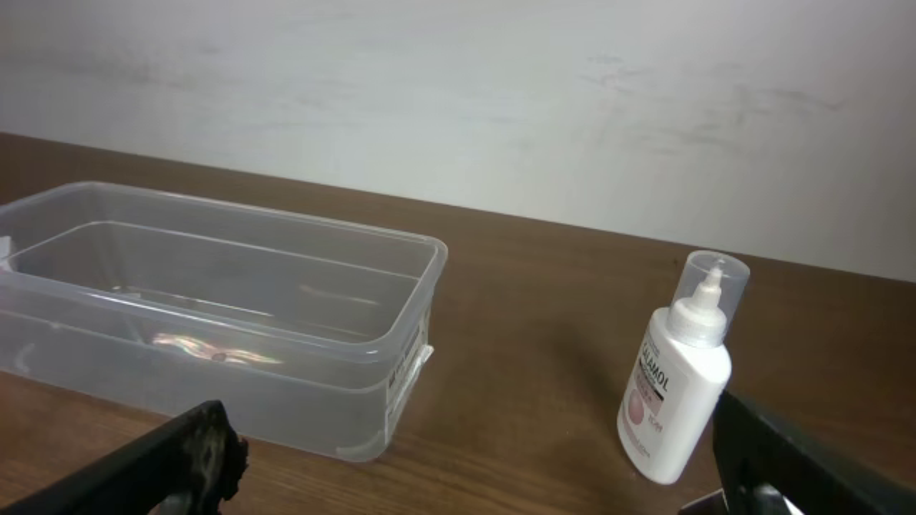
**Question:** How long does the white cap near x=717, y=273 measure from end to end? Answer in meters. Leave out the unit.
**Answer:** 0.050

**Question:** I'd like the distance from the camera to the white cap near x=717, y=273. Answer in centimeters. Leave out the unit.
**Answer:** 23.3

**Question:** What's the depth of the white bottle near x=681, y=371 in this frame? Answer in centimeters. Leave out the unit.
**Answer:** 24.1

